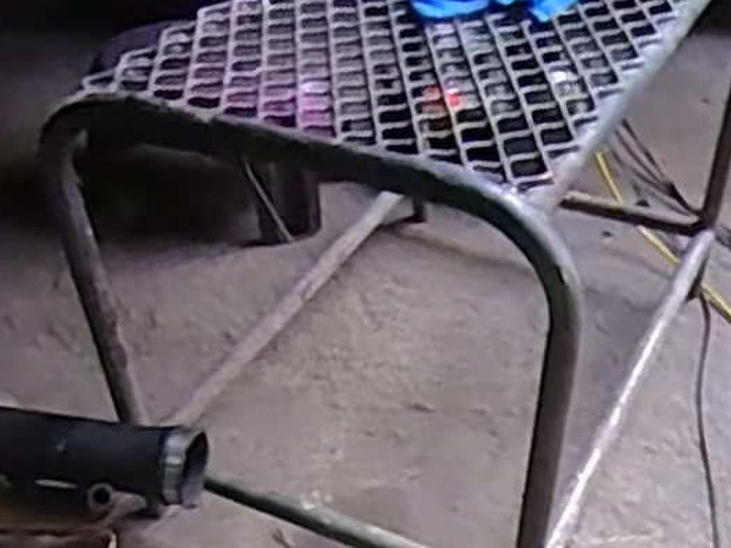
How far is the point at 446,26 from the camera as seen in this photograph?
2.893ft

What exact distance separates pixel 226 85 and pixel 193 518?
19.83 inches

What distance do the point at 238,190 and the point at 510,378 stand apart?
524 millimetres

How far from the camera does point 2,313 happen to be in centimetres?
143.0

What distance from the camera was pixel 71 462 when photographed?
94.9cm

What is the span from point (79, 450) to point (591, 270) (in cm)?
75.2

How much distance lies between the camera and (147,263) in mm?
1470

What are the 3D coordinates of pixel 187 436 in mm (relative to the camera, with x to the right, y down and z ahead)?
(-165, 154, 947)

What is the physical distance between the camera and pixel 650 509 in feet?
3.489

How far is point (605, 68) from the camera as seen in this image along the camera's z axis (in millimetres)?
792

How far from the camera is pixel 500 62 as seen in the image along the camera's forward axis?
0.800 meters

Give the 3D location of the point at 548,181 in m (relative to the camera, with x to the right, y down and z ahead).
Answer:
(0.122, -0.060, 0.660)

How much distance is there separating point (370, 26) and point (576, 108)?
22.2 cm

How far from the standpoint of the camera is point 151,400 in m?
1.156

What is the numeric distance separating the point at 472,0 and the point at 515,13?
44mm

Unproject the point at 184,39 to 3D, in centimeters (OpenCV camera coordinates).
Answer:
(-14.9, -19.5, 87.4)

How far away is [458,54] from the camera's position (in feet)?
2.678
